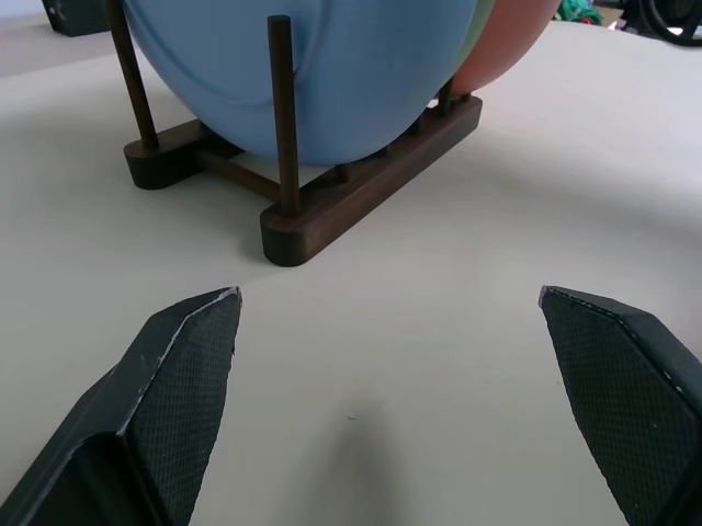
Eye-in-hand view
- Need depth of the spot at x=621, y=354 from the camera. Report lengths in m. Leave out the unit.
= 0.072
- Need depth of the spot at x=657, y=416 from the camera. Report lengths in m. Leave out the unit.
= 0.063
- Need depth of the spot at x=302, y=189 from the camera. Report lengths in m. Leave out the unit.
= 0.216
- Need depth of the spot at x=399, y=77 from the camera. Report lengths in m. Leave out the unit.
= 0.164
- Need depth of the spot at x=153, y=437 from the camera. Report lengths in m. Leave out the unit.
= 0.060
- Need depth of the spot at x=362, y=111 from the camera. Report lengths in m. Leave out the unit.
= 0.174
